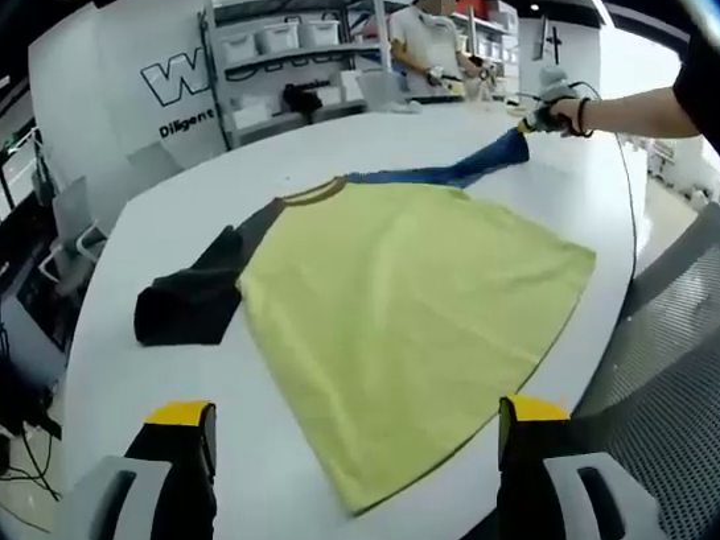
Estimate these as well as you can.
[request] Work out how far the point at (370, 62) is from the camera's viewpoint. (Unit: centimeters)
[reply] 256.5 centimeters
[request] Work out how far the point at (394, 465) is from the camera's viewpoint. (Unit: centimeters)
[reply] 14.6 centimeters
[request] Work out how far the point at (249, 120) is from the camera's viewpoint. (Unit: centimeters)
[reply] 178.4 centimeters
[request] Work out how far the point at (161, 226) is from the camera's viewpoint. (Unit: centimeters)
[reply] 50.2 centimeters
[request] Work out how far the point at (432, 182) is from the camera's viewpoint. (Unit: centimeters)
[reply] 45.4 centimeters
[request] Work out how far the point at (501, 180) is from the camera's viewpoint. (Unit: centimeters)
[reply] 46.3 centimeters
